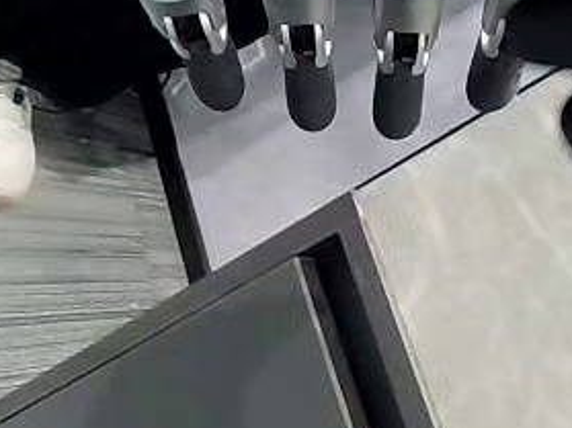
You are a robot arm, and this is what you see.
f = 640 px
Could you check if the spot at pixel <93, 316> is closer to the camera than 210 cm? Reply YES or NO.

YES

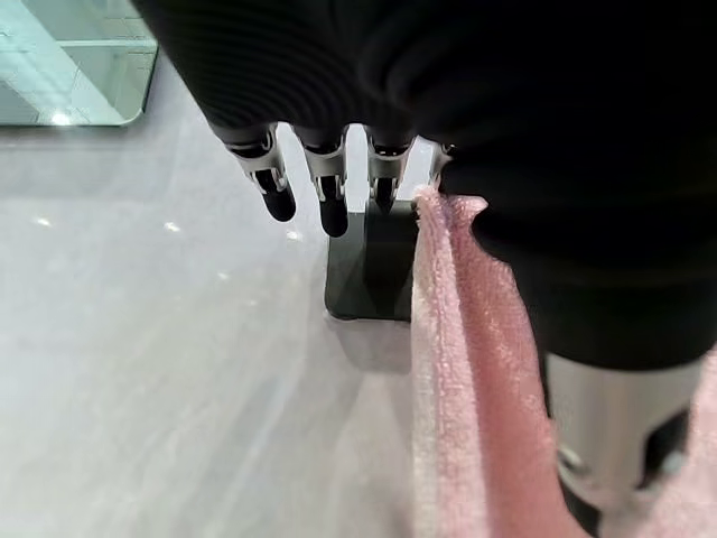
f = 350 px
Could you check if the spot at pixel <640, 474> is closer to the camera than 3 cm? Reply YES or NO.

NO

